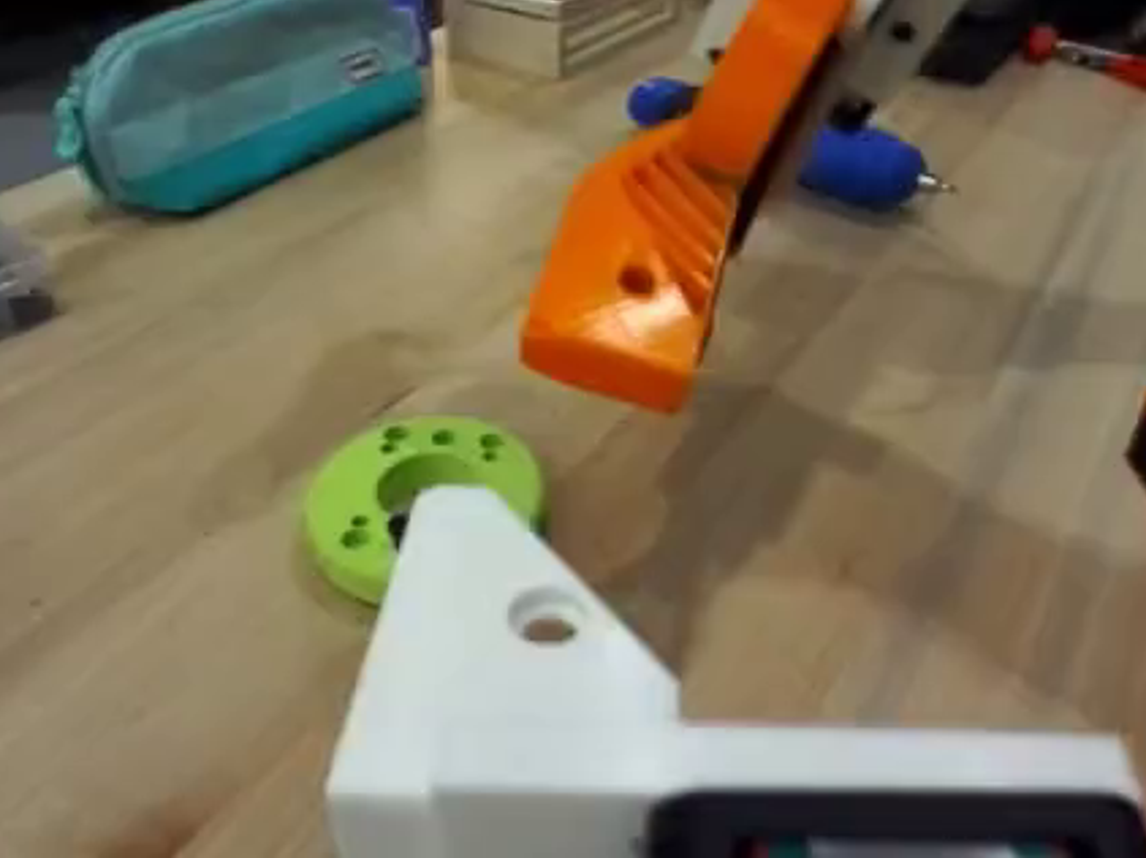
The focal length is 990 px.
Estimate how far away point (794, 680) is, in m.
0.342
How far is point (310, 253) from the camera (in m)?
0.548
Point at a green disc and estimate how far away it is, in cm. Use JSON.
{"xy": [424, 452], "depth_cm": 39.1}
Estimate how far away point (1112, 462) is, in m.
0.444
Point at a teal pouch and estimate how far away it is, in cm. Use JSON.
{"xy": [237, 85], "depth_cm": 58.5}
